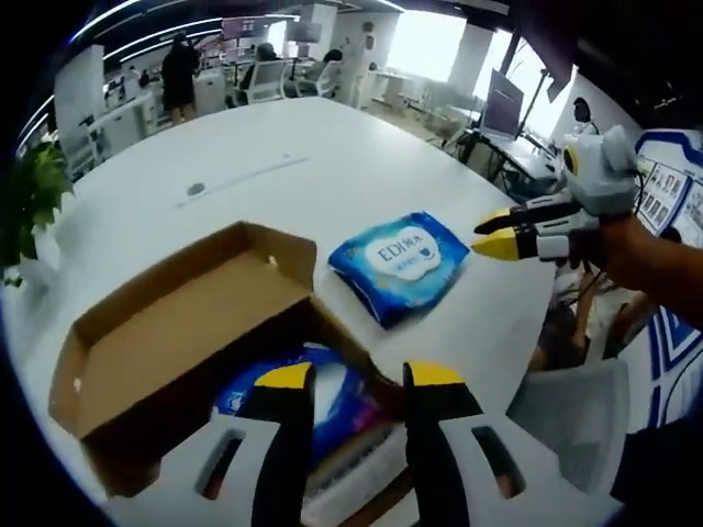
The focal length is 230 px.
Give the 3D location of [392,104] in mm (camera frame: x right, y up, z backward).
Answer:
(642, 3109, -3825)

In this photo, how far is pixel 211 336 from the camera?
0.455 feet

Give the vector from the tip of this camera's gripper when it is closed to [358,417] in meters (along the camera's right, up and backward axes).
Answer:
(0.001, -0.079, -0.035)

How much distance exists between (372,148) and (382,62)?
15.014ft

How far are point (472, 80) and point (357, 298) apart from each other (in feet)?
15.625

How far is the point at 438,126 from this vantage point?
206.2 cm

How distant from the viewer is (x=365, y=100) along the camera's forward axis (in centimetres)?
329.5

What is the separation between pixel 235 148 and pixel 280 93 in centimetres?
238.4

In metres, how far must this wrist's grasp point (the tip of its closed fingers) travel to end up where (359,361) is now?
0.042

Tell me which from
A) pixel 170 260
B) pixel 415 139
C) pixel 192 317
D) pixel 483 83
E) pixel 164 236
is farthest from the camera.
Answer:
pixel 483 83

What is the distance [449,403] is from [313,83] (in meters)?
3.390

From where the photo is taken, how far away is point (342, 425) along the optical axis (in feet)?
0.482

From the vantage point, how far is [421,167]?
545 millimetres

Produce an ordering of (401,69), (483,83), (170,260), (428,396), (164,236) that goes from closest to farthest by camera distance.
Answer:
(428,396), (170,260), (164,236), (483,83), (401,69)

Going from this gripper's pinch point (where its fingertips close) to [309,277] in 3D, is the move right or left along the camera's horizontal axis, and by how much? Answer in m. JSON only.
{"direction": "left", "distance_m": 0.036}

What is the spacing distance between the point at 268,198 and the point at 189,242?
6.00 inches

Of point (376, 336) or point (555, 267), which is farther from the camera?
point (555, 267)

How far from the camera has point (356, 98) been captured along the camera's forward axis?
2.966m

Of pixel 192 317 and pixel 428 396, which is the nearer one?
pixel 428 396

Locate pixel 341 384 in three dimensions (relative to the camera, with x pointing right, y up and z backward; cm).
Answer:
(-1.5, -9.5, -16.0)

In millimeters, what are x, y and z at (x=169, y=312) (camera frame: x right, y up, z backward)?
(-195, -52, -173)

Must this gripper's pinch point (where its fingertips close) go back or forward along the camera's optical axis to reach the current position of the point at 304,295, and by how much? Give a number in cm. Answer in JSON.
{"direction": "forward", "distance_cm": 4.3}

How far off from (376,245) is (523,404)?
0.295m

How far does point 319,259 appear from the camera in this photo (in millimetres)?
301

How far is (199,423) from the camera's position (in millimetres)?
140

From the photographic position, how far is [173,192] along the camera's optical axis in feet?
1.091

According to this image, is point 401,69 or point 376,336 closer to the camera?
point 376,336
